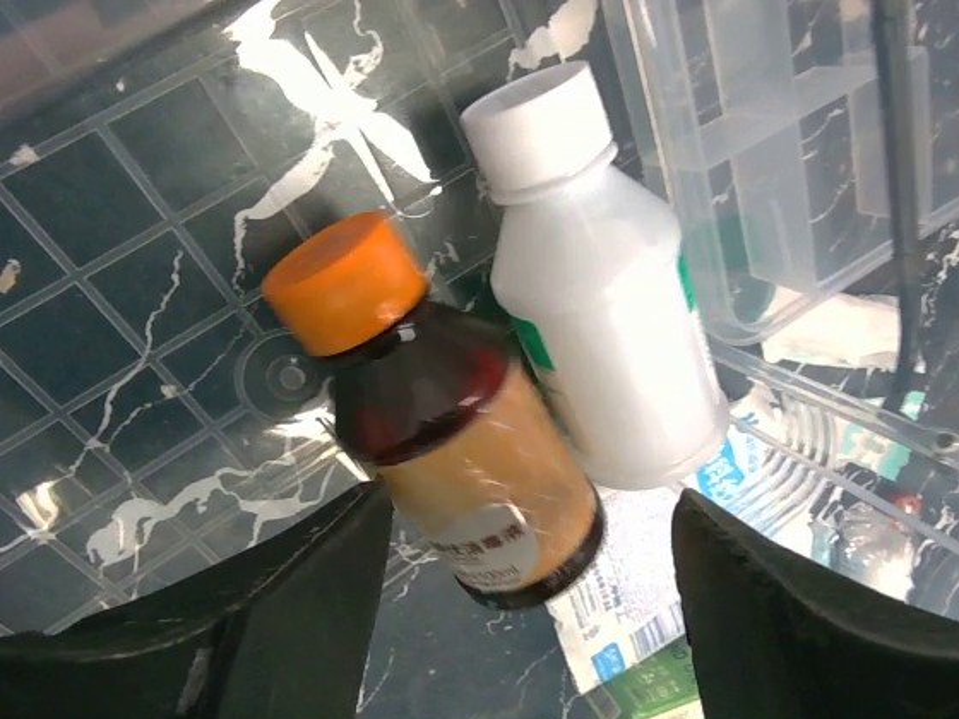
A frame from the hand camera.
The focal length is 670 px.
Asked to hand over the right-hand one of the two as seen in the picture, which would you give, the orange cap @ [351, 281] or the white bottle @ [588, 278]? the white bottle
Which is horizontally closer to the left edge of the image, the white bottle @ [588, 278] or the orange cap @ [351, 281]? the orange cap
